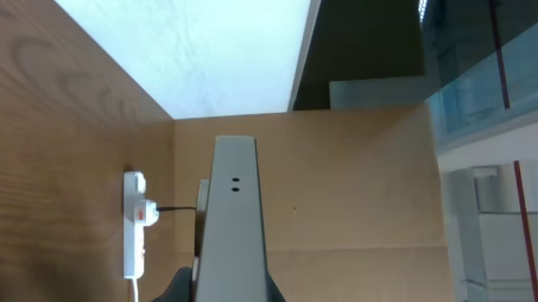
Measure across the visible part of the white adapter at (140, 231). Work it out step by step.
True span: about 20.6 cm
Opposite edges: (140, 172), (140, 276)
Span in pixels = 276 - 172 = 104 px
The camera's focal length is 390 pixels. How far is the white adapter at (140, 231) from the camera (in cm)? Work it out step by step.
Depth = focal length * true span / span in pixels = 390 * 20.6 / 104 = 77.3 cm
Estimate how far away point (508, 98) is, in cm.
276.3
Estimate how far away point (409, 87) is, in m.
1.148
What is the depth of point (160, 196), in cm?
104.2
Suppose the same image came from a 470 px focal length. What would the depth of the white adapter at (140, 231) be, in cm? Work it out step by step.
Depth = focal length * true span / span in pixels = 470 * 20.6 / 104 = 93.1 cm
